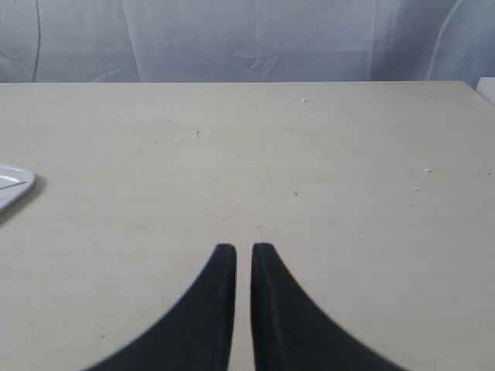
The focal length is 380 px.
Q1. What's the lateral misalignment of the tray seen at (11,186) relative to the jaws?
A1. 26.3 cm to the left

Q2. how far is the tray seen at (11,186) in front of gripper along the direction its pointing
A2. 30.5 cm

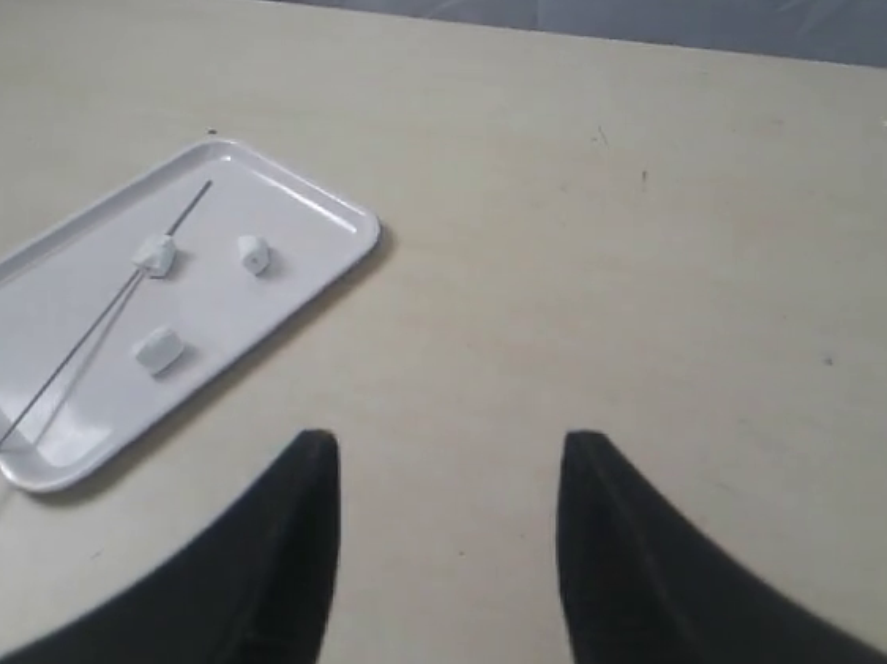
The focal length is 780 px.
Q3. What's the lateral misalignment of the tray seen at (48,361) relative to the jaws?
A3. 24.3 cm to the left

Q4. how far is the tray seen at (48,361) in front of gripper along the direction its pointing
A4. 33.0 cm

